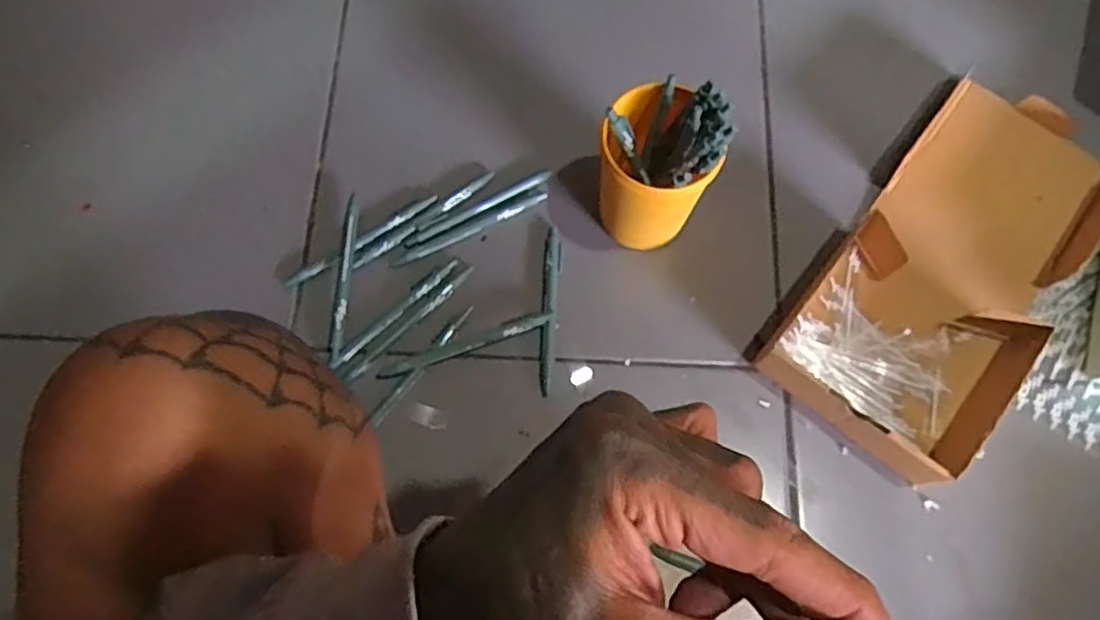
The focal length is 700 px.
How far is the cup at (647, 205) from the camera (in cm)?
56.1
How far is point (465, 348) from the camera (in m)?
0.57
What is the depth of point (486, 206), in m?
0.61
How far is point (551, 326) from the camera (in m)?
0.58
